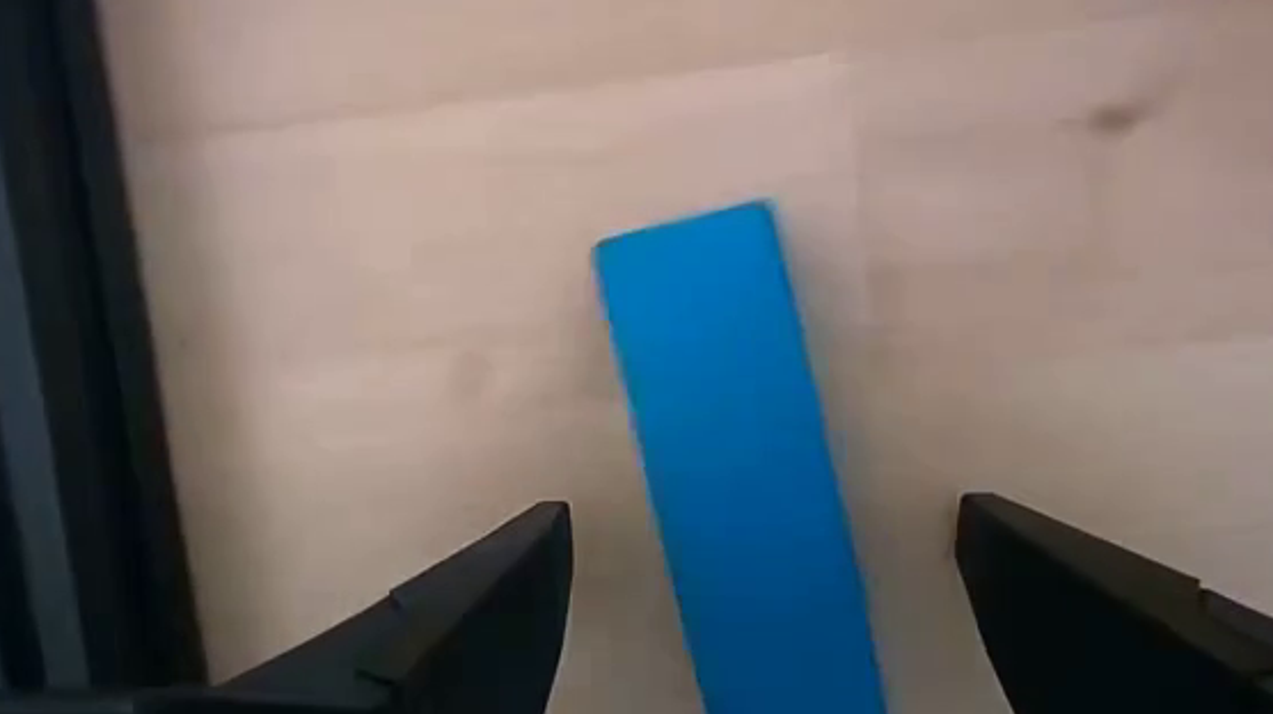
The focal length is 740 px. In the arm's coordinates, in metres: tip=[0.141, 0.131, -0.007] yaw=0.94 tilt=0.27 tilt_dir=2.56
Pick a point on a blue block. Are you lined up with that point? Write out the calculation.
Blue block: at (740, 481)
Where the gripper would land: (757, 539)
Offset right in the image: about -0.003 m
Offset up in the image: about 0.010 m
Image right, in the arm's axes = (cos(yaw), sin(yaw)) = (cos(0.94), sin(0.94)) = (0.590, 0.808)
Image up, in the arm's axes = (-sin(yaw), cos(yaw)) = (-0.808, 0.590)
Move = offset right * image right + offset up * image up = -0.003 * (0.590, 0.808) + 0.010 * (-0.808, 0.590) = (-0.010, 0.003) m
Target = tip + move = (0.141, 0.131) + (-0.010, 0.003) = (0.131, 0.134) m
Distance to move = sqrt((-0.010)^2 + 0.003^2) = 0.010 m
Lined up (within 0.02 m)? 0.010 < 0.02, so yes
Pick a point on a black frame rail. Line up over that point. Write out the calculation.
Black frame rail: at (53, 335)
Where the gripper would land: (757, 539)
Offset right in the image: about -0.097 m
Offset up in the image: about 0.029 m
Image right, in the arm's axes = (cos(yaw), sin(yaw)) = (cos(0.94), sin(0.94)) = (0.590, 0.808)
Image up, in the arm's axes = (-sin(yaw), cos(yaw)) = (-0.808, 0.590)
Move = offset right * image right + offset up * image up = -0.097 * (0.590, 0.808) + 0.029 * (-0.808, 0.590) = (-0.081, -0.061) m
Target = tip + move = (0.141, 0.131) + (-0.081, -0.061) = (0.060, 0.070) m
Distance to move = sqrt((-0.081)^2 + (-0.061)^2) = 0.101 m
Lined up to begin with (within 0.02 m)? 0.101 >= 0.02, so no
